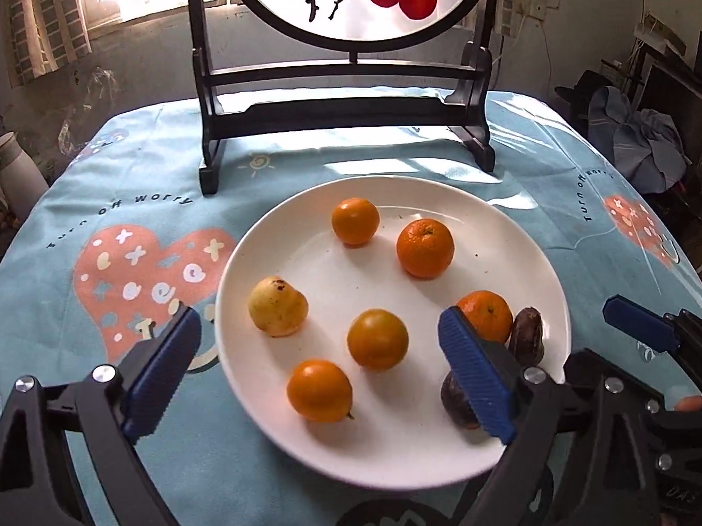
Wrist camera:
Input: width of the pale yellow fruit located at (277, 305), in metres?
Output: 0.038 metres.
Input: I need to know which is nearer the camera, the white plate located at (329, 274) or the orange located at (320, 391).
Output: The orange.
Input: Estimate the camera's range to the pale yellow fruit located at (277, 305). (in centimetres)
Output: 19.0 centimetres.
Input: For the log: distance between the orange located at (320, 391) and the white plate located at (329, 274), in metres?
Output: 0.108 metres.
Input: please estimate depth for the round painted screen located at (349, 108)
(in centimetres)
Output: 37.1 centimetres.
